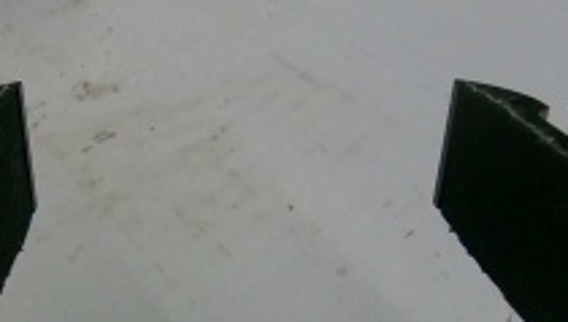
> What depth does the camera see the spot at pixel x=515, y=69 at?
~12.2 inches
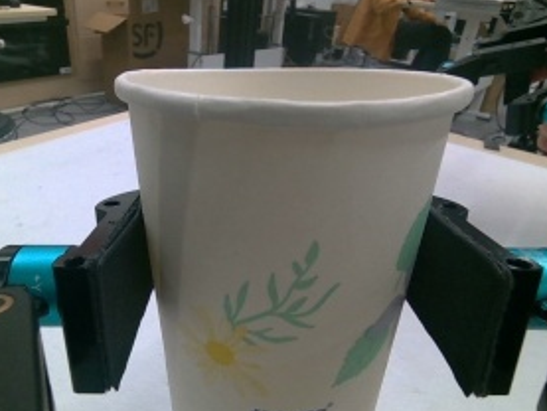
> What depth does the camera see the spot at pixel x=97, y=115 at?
~95.4 inches
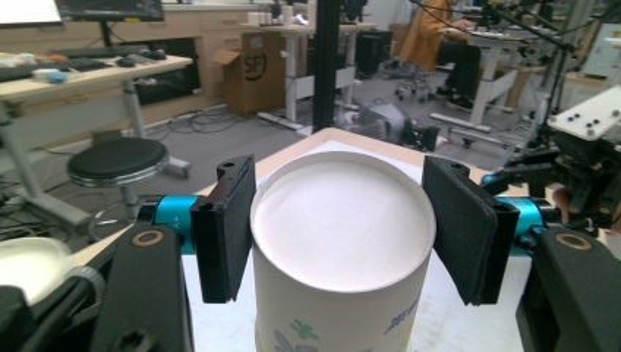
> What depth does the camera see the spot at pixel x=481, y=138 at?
~88.5 inches
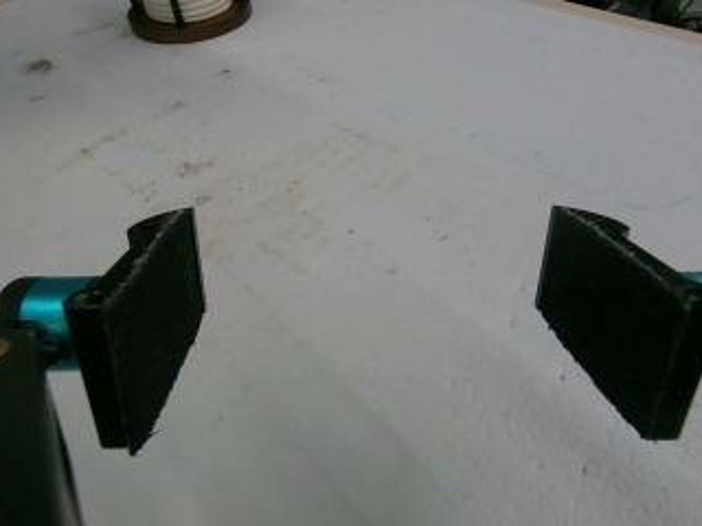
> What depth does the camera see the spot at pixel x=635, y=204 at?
~9.4 inches
